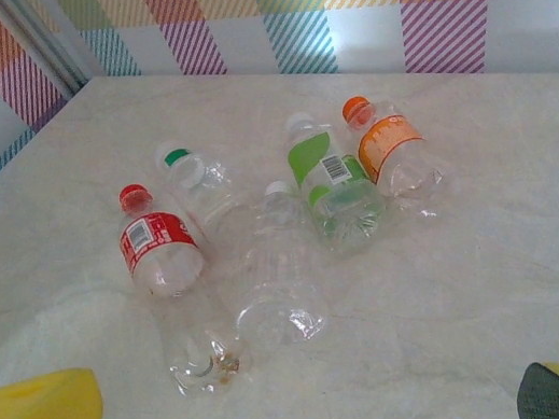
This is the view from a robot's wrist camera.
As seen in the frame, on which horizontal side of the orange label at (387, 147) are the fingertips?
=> Left
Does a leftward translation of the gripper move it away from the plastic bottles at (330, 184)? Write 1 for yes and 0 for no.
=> 1
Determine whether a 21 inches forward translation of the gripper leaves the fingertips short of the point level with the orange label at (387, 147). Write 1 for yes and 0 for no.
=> 0
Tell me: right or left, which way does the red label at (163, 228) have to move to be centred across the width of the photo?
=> Right
